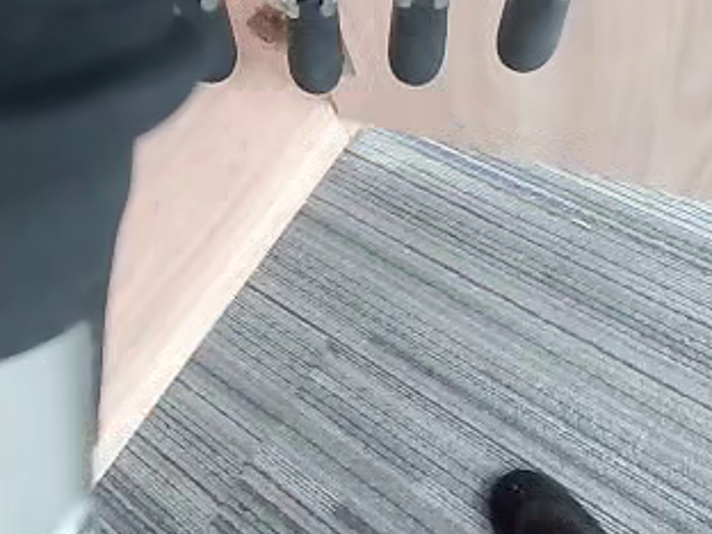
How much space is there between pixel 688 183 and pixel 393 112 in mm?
244

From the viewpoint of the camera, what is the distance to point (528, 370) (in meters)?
0.618

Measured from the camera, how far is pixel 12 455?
6.7cm

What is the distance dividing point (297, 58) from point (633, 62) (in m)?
0.355

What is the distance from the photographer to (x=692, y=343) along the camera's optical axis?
0.611m

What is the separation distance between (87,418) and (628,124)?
0.533 m

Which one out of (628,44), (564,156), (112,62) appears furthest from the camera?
(564,156)

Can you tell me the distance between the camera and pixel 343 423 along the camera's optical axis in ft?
2.026

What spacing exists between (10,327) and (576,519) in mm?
564

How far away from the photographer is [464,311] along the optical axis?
2.112 feet

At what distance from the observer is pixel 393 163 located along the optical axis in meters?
0.716

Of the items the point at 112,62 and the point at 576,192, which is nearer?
the point at 112,62

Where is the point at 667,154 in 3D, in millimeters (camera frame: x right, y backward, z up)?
(225, -563, 82)

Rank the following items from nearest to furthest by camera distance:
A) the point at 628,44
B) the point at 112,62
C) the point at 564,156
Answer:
the point at 112,62, the point at 628,44, the point at 564,156

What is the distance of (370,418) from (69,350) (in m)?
0.564

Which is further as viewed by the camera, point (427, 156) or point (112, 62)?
point (427, 156)

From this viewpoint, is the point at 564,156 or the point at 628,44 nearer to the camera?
the point at 628,44

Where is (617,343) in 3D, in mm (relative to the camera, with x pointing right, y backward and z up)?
(209, -617, -62)

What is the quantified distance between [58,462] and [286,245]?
0.625 m

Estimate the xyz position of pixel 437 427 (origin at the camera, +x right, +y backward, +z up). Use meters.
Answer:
(0.065, -0.607, -0.133)

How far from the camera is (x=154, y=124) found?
2.48 inches

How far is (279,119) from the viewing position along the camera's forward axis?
681 mm

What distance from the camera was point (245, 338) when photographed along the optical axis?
0.659 meters
